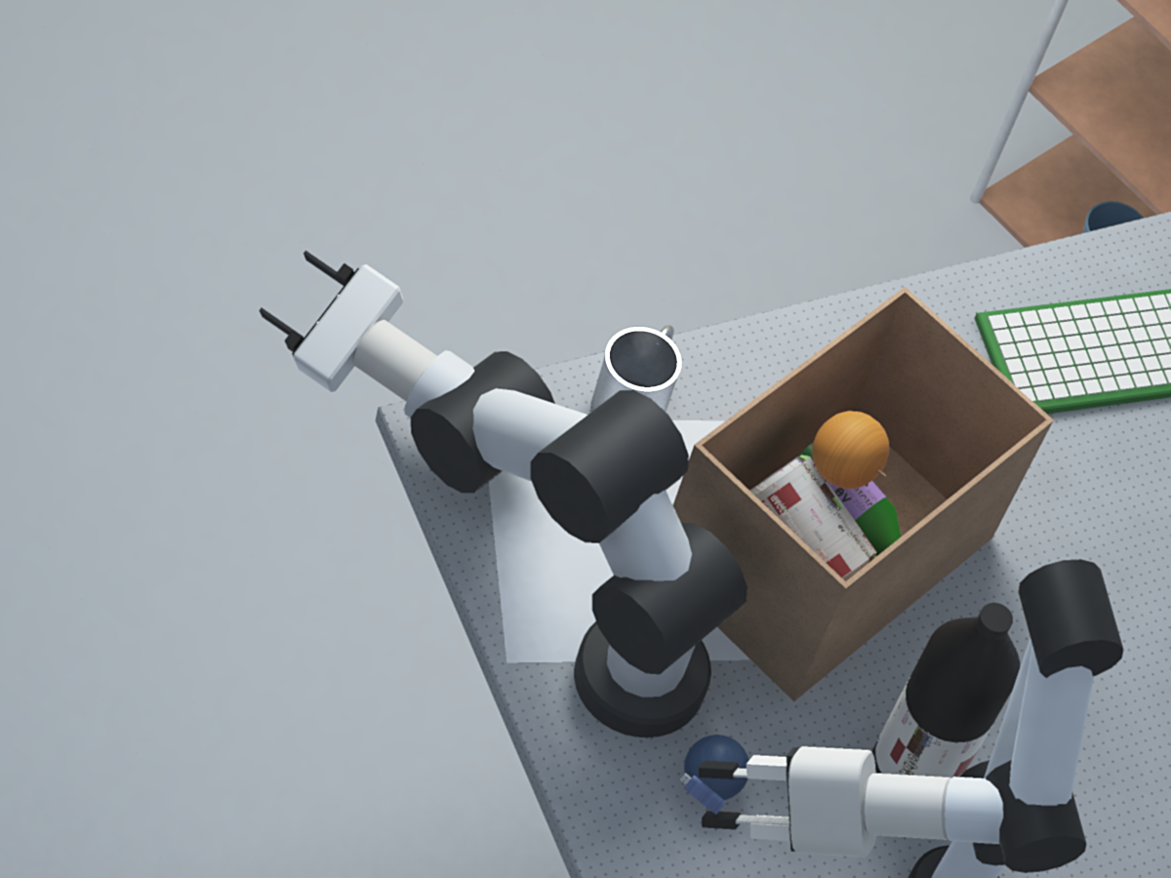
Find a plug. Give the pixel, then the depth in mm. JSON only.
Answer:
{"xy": [703, 793], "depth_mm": 2688}

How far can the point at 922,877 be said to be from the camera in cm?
295.7

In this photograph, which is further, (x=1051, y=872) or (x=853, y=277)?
(x=853, y=277)

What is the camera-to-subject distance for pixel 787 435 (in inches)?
123.99

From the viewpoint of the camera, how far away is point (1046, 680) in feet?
8.284

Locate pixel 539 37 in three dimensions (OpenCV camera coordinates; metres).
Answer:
(-0.066, -0.572, 4.492)

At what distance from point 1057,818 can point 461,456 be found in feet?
2.497

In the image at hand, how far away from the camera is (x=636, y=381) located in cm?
325.1

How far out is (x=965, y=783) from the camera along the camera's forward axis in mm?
2605

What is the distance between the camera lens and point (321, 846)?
374.7cm

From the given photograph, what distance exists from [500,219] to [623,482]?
4.994ft

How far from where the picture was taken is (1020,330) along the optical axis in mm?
3355

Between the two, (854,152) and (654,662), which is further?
(854,152)

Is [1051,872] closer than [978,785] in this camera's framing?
No

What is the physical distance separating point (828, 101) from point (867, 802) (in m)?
2.055

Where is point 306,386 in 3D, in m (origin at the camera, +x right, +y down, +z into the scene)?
(-0.363, -0.068, 4.102)

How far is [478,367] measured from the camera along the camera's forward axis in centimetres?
309.3

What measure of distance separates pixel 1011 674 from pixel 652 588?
0.334 meters

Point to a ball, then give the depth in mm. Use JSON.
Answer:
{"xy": [717, 752], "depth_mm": 2963}
